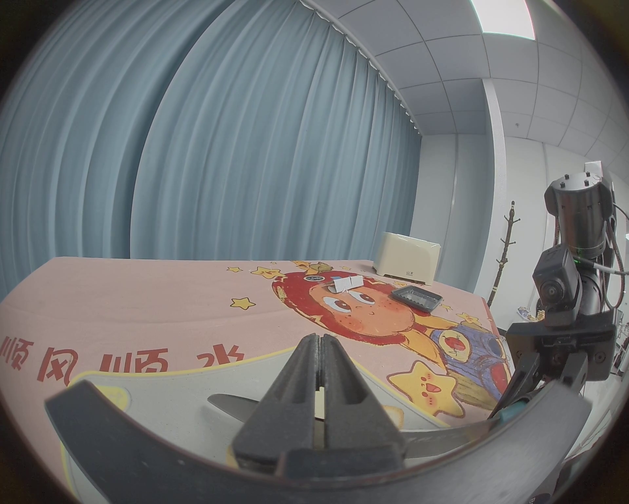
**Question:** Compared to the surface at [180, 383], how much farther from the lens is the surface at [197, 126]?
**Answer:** 0.521 metres.

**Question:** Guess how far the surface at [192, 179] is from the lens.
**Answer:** 0.692 metres.

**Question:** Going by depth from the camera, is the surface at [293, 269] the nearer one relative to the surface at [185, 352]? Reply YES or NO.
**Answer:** NO.

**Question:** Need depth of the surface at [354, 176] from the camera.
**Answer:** 1.433 metres.

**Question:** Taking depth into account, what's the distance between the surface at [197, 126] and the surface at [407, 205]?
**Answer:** 2.668 metres.

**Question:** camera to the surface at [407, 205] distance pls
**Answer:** 2.373 metres.

